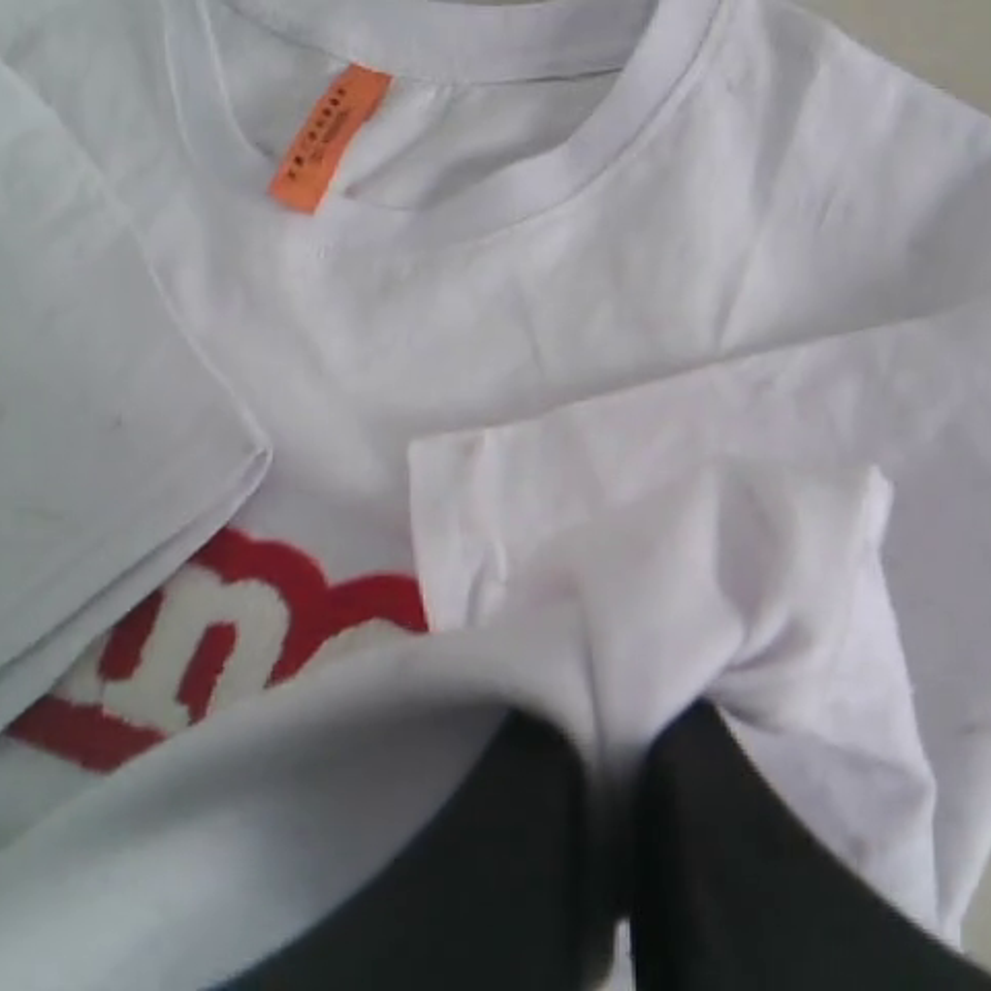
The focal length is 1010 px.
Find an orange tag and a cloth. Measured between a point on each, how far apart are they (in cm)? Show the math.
Orange tag: at (352, 98), depth: about 30.1 cm
Cloth: at (595, 205), depth: about 27.9 cm
Offset across the image: about 8.1 cm
Depth offset = 30.1 - 27.9 = 2.2 cm
Straight-line distance = sqrt(offset across the image^2 + depth offset^2) = sqrt(8.1^2 + 2.2^2) = 8.4 cm
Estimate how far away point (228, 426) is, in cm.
27.6
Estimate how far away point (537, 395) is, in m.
0.267
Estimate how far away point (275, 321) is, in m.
0.286
